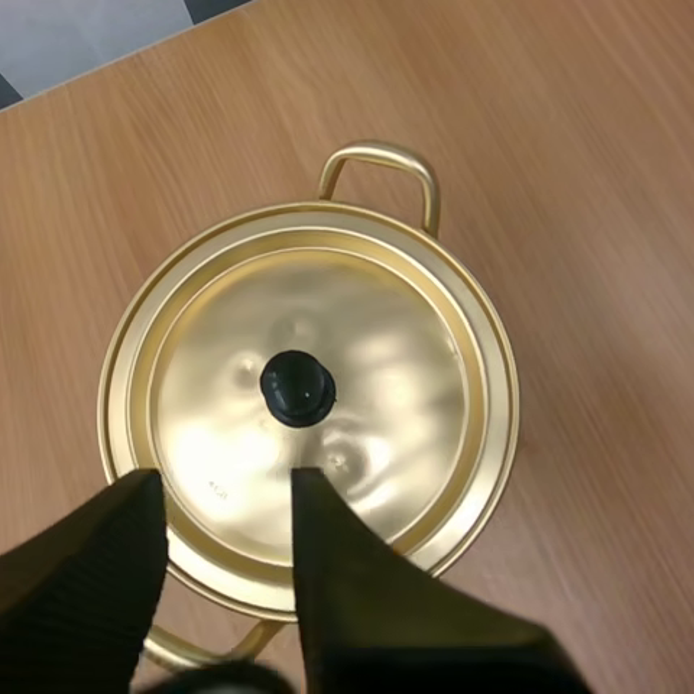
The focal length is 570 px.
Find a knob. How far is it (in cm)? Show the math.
Pixel: (295, 392)
Edge pixels: (268, 360), (324, 416)
Span in the image = √((324 − 268)² + (416 − 360)²) = 79 px
True span ≈ 2.9 cm
Distance from the camera = focal length × true span ÷ span in the image = 570 × 2.9 ÷ 79 = 20.9 cm
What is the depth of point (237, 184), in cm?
34.1
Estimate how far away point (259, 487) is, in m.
0.222
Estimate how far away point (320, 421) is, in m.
0.212
